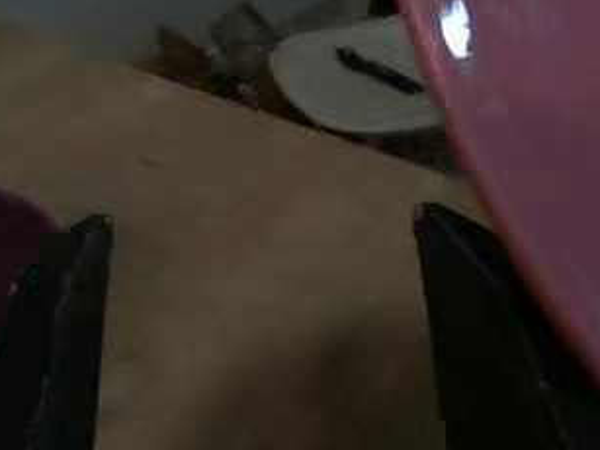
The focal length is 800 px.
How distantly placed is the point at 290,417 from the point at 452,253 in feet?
0.681

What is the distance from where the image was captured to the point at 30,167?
41.2cm

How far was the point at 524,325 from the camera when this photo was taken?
3.05 inches

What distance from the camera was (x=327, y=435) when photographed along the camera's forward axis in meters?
0.285

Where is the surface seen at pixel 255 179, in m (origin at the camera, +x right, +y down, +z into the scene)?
(-0.023, -0.024, 0.407)

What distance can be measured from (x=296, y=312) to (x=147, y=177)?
0.123 meters

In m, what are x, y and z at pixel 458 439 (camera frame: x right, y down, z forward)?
(0.016, 0.022, 0.089)

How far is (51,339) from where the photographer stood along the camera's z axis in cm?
7.8

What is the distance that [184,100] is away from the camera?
18.21 inches

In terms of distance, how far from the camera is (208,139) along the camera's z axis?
0.434 metres

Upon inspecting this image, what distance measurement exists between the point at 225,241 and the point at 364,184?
7.9cm

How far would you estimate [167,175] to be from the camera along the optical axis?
408 mm

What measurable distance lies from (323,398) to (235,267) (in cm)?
8.1

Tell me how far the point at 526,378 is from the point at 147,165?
358mm

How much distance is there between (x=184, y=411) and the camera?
0.951 ft

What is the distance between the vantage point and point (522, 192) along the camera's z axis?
0.256 ft

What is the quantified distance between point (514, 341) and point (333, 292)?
26.6 centimetres

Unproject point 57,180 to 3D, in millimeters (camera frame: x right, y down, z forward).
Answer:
(-125, -23, 402)
